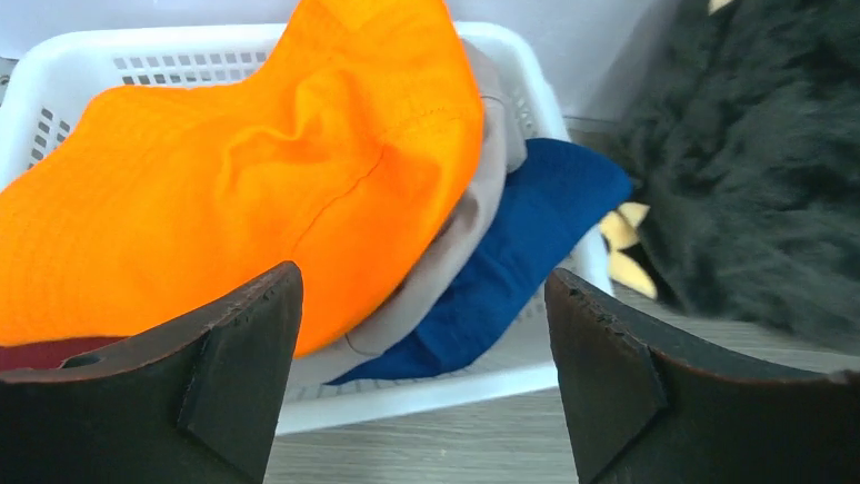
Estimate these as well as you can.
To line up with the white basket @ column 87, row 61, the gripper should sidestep left.
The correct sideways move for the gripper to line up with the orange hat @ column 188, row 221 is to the left.
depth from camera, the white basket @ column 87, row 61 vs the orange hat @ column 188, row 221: farther
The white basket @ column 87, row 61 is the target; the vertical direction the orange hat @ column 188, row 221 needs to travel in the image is up.
